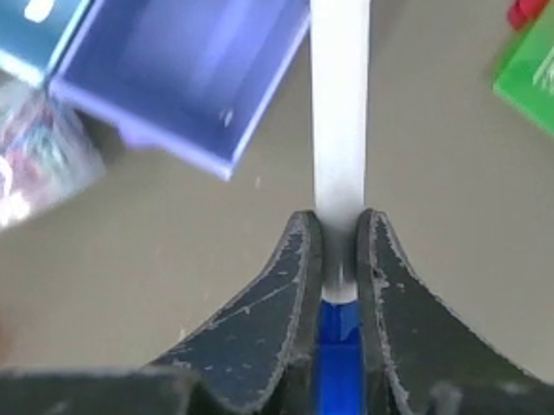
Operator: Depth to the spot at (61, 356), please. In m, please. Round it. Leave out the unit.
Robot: 0.38
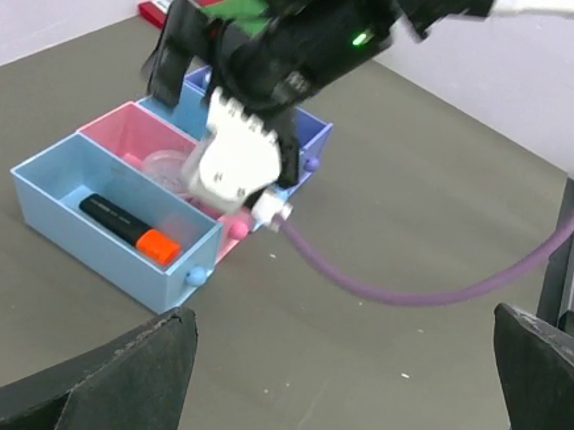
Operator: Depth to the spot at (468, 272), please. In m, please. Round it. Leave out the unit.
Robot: 0.62
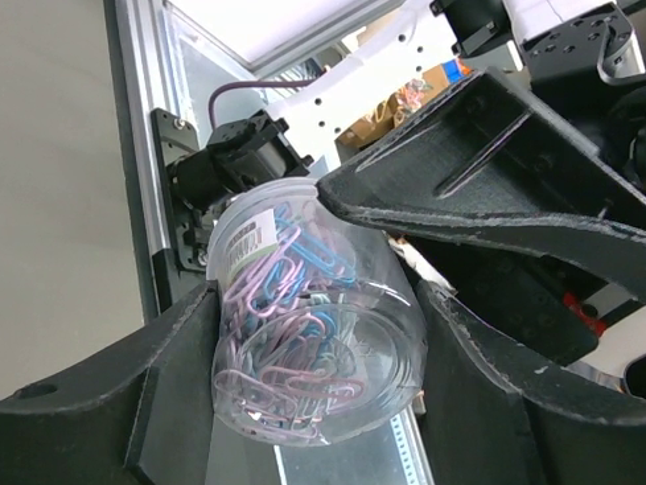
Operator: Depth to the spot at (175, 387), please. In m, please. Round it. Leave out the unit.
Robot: 0.10
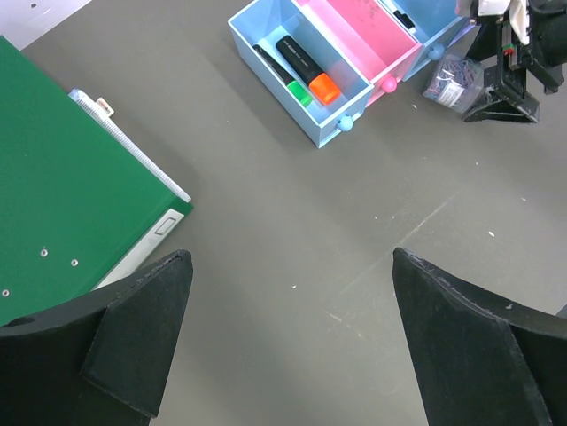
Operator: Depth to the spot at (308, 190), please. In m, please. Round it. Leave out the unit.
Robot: 0.43
